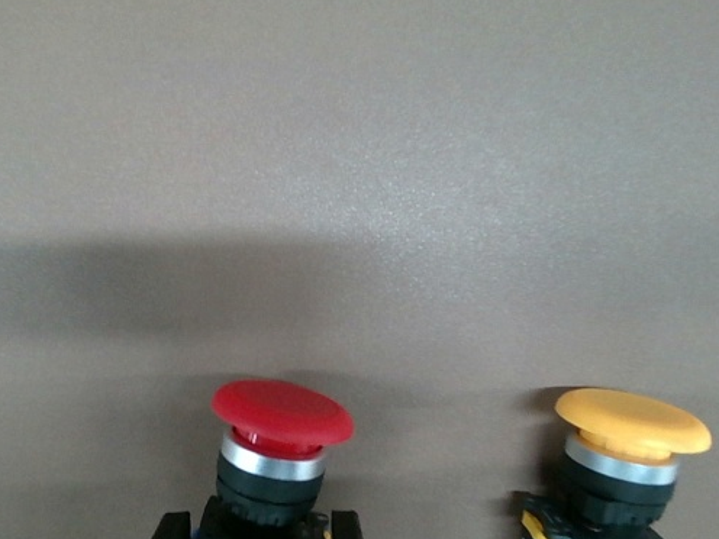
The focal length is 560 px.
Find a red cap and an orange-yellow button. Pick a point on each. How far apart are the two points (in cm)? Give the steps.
Red cap: at (281, 418), depth ≈ 14.4 cm
Orange-yellow button: at (632, 428), depth ≈ 14.7 cm
Gap across the image ≈ 9.2 cm
Depth gap = 14.7 - 14.4 = 0.3 cm
Distance = √(gap across the image² + depth gap²) = √(9.2² + 0.3²) = 9.2 cm
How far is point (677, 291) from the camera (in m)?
0.166
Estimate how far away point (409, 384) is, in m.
0.171
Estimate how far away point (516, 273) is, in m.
0.166
